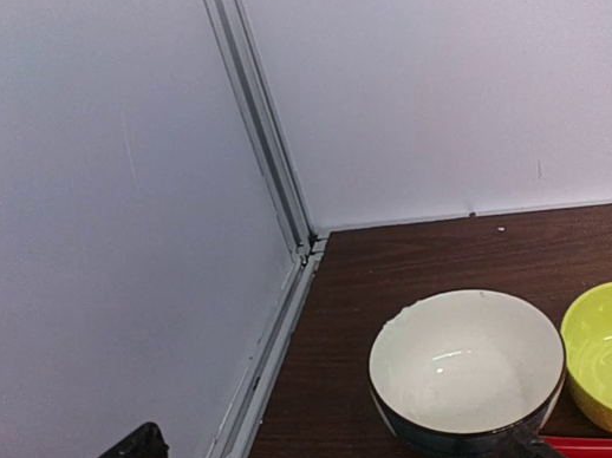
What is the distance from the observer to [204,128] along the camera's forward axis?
1.203 ft

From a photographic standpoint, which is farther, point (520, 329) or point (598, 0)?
point (598, 0)

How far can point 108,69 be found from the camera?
24.9 cm

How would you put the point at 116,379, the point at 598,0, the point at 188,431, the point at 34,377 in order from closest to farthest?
1. the point at 34,377
2. the point at 116,379
3. the point at 188,431
4. the point at 598,0

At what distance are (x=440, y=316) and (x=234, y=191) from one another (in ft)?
0.81

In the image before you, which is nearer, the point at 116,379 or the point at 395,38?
the point at 116,379

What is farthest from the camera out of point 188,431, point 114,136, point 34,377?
point 188,431

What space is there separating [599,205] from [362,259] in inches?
11.47

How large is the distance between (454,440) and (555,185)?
37.8 cm

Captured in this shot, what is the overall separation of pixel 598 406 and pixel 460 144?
0.33m

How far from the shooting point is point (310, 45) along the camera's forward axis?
417mm

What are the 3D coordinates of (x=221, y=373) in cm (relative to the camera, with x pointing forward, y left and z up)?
(33.5, 7.7, -12.8)

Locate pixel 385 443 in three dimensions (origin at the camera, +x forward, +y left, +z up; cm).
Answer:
(23.2, -5.1, -14.1)

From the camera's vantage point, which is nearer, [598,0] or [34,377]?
[34,377]

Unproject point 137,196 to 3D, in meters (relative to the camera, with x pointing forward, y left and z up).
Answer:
(0.273, 0.123, 0.024)

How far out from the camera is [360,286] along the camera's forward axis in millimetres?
388

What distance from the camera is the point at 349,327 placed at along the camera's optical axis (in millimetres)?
342

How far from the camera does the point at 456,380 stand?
0.23 metres

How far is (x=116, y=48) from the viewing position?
256mm

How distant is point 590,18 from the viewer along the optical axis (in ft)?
1.02

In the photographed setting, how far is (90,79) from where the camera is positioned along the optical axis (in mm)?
233

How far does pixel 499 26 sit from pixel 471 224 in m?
0.22

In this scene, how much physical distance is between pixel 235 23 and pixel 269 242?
0.848 feet
